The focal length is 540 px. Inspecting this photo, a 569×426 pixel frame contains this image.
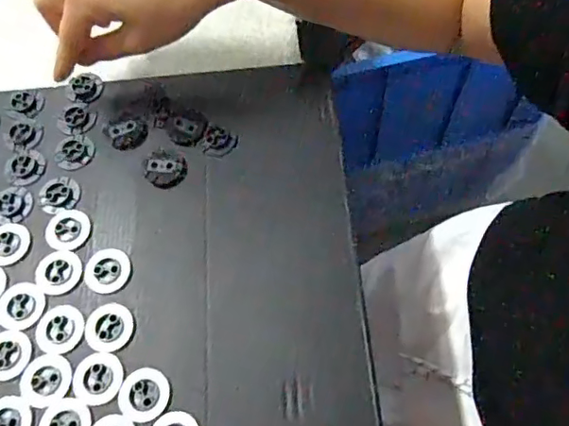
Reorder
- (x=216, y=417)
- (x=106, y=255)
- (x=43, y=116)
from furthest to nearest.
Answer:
(x=43, y=116) > (x=106, y=255) > (x=216, y=417)

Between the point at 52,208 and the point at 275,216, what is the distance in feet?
0.50

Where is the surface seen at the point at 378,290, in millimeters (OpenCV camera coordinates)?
(96, 78, 558)

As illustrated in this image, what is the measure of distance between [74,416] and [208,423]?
0.250 ft

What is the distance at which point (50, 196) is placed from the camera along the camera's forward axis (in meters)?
0.38

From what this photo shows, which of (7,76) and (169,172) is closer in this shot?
(169,172)

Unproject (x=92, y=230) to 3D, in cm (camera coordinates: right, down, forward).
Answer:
(-12.8, 1.1, 36.7)

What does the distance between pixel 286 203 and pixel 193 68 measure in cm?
14.7

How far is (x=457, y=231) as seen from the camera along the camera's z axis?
1.786 ft

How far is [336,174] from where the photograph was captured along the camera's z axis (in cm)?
37.8

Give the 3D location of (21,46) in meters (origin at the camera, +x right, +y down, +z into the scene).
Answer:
(-0.221, -0.140, 0.449)

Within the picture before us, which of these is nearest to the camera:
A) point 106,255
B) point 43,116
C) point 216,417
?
point 216,417

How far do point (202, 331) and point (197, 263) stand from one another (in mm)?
44

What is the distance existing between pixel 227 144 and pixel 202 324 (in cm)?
12.5

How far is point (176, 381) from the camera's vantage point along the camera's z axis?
330 mm

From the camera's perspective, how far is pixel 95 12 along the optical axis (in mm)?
327

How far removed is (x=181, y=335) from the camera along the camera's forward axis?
0.34 m

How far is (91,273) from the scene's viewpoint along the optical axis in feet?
1.16

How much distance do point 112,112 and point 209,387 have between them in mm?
207

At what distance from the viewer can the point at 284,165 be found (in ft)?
1.26

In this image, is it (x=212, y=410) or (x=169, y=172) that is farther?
(x=169, y=172)

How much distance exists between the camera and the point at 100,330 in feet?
1.11
